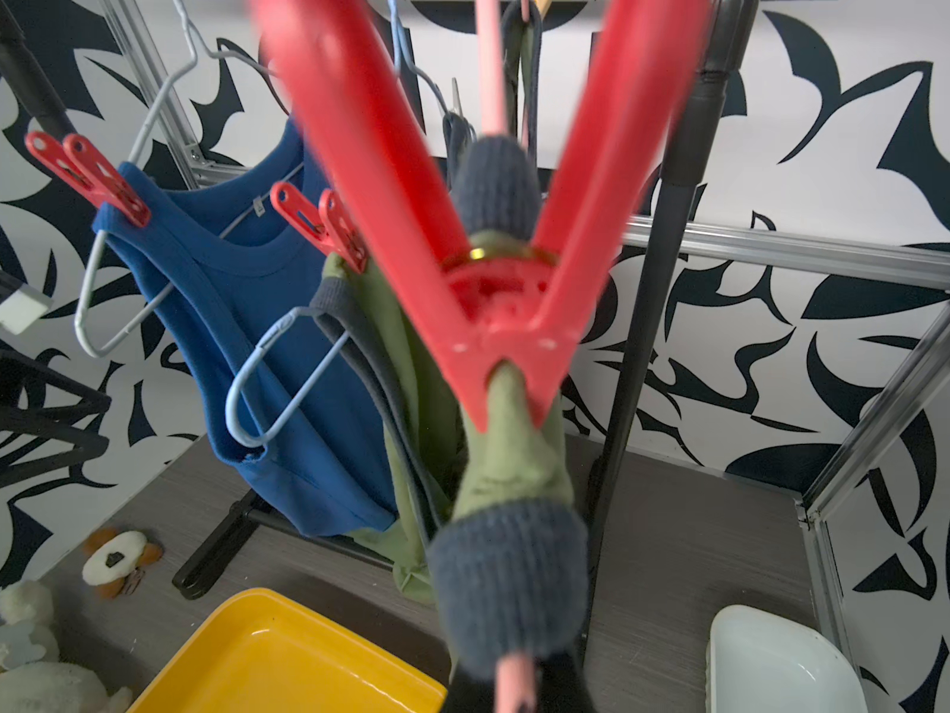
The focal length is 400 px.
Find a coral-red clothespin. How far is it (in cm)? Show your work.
Pixel: (79, 164)
Edge pixels: (77, 191), (104, 157)
Size in pixels = √((104 - 77)² + (191 - 157)²) = 43 px
Physical size ≈ 2.4 cm
Distance = focal length × physical size / size in pixels = 400 × 2.4 / 43 = 22.3 cm
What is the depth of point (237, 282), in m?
0.324
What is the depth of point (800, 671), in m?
0.503
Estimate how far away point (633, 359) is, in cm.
33.1
